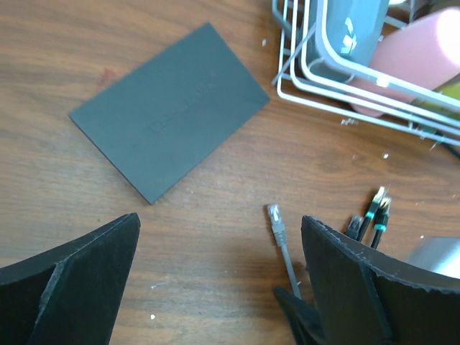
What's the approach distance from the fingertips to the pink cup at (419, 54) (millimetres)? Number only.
166

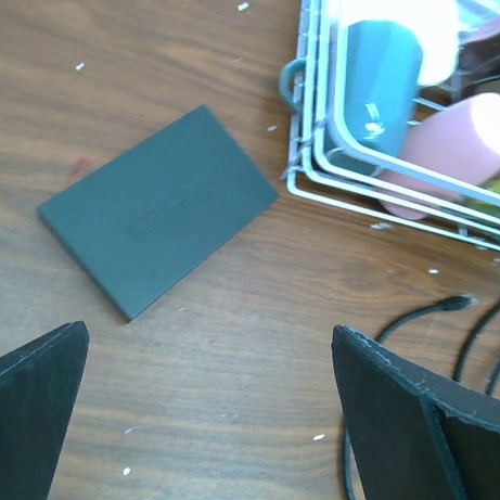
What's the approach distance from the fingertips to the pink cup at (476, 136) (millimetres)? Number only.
193

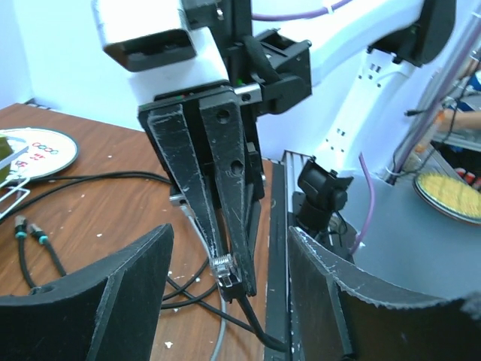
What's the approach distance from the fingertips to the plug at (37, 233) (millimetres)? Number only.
161

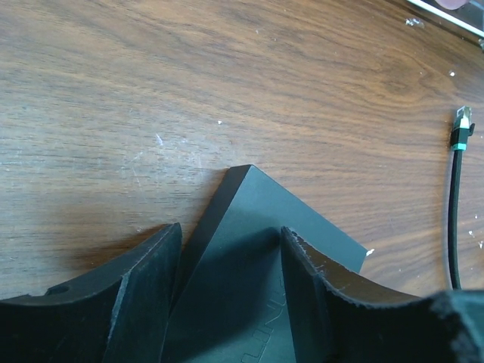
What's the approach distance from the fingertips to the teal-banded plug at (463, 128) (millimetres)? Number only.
139

